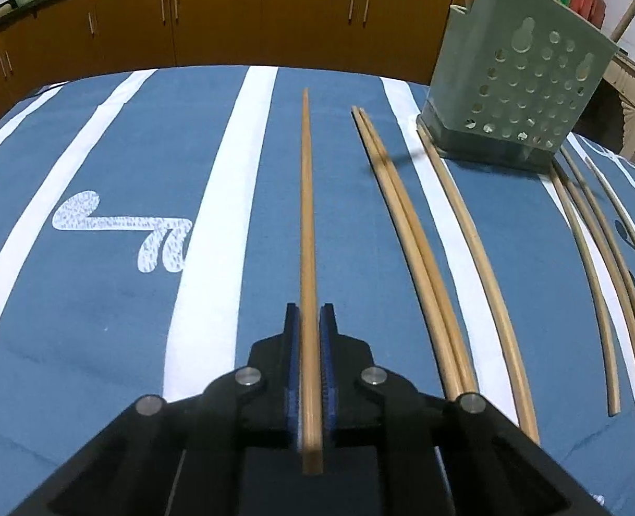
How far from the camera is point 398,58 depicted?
115.3 cm

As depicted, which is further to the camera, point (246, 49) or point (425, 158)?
point (246, 49)

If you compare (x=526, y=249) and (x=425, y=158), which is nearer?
(x=526, y=249)

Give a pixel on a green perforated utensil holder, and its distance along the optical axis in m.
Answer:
(519, 69), 0.153 m

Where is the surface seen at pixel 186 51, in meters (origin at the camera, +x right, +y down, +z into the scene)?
(-0.560, -0.878, 1.078)

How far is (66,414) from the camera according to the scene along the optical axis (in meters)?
0.09

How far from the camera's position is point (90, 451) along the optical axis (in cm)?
4.4

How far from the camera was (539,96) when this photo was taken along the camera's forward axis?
17.0cm

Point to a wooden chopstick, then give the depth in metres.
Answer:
(307,209), 0.169 metres

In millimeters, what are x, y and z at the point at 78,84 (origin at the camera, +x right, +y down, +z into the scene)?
(-274, -193, 248)

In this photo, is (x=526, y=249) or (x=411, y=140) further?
(x=411, y=140)

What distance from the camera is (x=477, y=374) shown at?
0.13m

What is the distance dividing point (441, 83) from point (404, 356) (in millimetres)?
193

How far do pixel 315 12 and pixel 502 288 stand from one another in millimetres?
1287

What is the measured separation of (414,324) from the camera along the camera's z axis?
139mm

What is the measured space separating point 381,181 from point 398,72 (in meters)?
1.32

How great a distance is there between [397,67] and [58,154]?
1.38 meters

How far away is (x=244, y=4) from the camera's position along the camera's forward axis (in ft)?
3.08

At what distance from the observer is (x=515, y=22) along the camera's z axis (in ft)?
0.41
